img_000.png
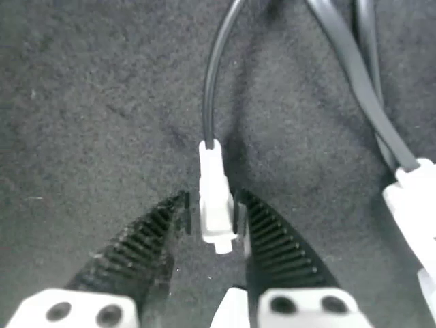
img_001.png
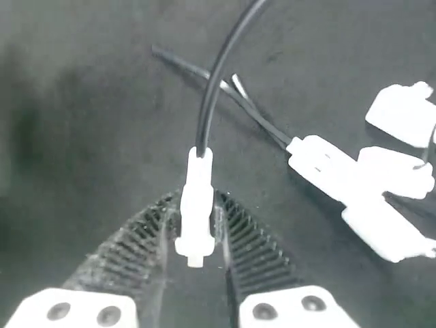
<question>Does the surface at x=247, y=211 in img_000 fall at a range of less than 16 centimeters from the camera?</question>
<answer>Yes</answer>
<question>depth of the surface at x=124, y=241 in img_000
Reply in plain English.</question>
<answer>About 10.0 centimeters.</answer>
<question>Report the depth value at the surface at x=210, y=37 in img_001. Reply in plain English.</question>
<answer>It's 23.4 centimeters away.</answer>
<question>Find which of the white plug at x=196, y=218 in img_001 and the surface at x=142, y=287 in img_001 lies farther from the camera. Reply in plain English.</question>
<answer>The white plug at x=196, y=218 in img_001 sits farther back.</answer>
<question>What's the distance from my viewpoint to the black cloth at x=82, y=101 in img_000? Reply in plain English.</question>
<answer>I'd say 11.7 centimeters.</answer>
